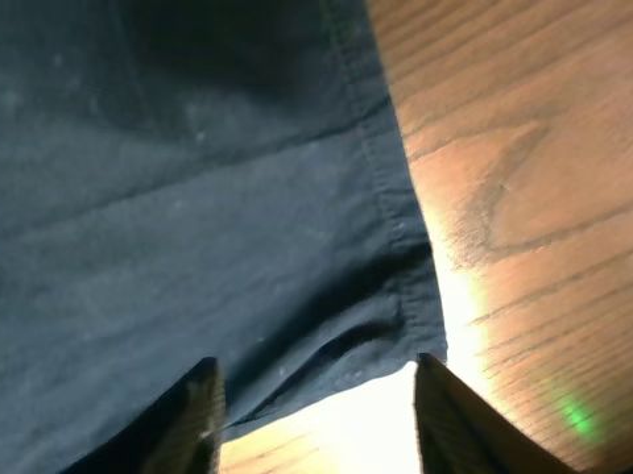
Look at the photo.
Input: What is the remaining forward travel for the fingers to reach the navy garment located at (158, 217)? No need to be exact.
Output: About 0.07 m.
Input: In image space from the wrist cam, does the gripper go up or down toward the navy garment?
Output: Up.
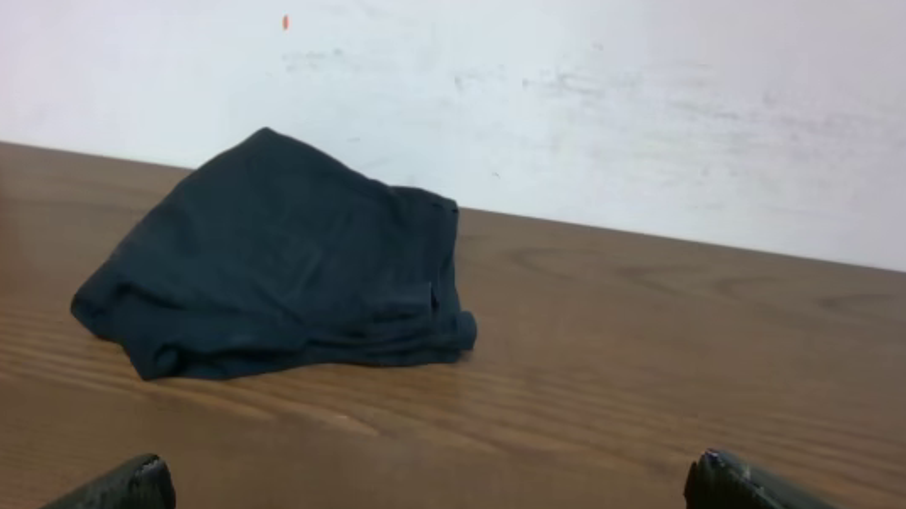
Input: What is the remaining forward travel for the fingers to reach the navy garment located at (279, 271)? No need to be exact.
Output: About 0.30 m.
